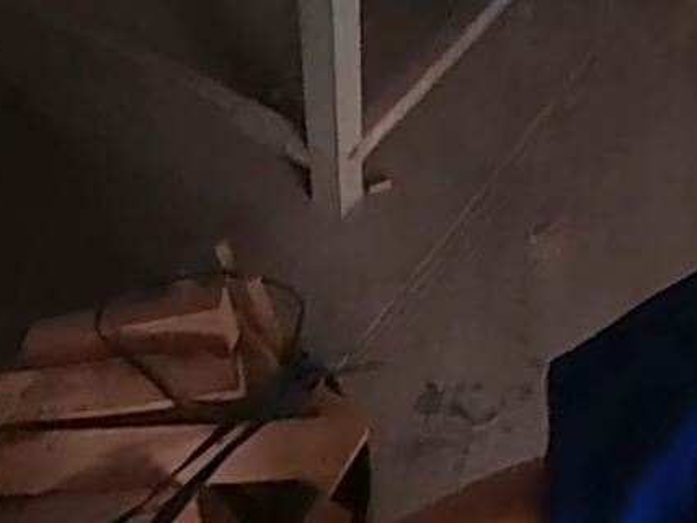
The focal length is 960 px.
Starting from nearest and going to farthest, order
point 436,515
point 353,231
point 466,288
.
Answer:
point 436,515 → point 466,288 → point 353,231

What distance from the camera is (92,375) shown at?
1.070m

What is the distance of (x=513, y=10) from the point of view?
2.038 m

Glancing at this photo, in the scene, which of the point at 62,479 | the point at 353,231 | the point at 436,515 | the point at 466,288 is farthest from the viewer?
the point at 353,231

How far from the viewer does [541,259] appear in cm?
185.0

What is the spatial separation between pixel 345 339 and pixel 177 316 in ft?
3.408

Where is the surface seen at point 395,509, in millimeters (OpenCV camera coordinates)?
(78, 410, 1589)

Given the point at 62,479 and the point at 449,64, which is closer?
the point at 62,479

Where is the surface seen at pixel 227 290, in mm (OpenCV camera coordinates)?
(-149, 35, 1182)

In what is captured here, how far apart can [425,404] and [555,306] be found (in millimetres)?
420

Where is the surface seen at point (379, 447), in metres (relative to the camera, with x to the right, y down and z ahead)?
(0.052, 0.310, 1.606)

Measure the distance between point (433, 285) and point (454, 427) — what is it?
0.278m

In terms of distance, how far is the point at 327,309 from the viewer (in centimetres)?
206.0

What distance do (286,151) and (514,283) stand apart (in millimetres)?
547

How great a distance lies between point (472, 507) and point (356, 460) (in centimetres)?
64.4

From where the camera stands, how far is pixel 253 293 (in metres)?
1.194

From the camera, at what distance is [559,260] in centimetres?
186.5

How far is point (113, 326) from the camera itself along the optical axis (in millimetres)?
1099

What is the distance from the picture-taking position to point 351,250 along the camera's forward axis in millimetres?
2008

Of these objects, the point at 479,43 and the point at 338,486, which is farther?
the point at 479,43

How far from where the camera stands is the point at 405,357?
5.467ft

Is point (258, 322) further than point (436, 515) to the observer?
Yes

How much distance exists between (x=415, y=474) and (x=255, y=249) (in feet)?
1.990
